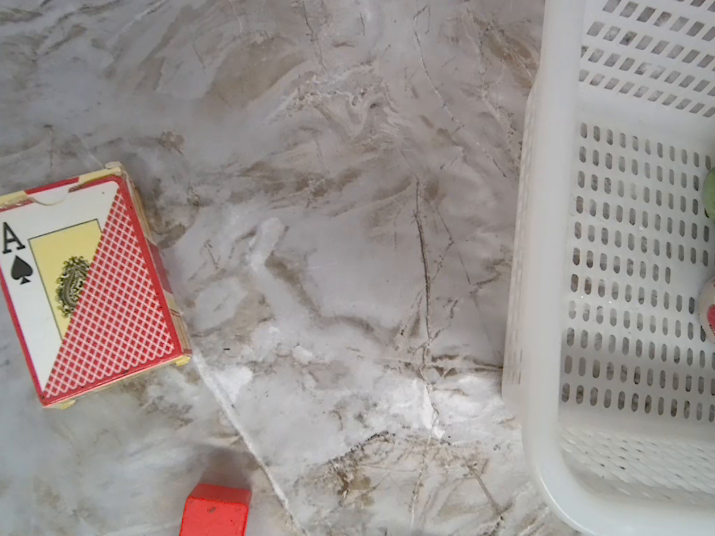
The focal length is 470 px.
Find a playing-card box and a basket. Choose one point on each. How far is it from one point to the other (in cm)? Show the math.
Playing-card box: at (93, 309), depth ≈ 22.0 cm
Basket: at (708, 8), depth ≈ 23.8 cm
Gap in the image plane ≈ 33.1 cm
Depth gap = 23.8 - 22.0 = 1.8 cm
Total distance = √(gap in the image plane² + depth gap²) = √(33.1² + 1.8²) = 33.1 cm
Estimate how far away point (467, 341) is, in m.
0.277
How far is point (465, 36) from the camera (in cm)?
29.7
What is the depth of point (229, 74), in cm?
26.4
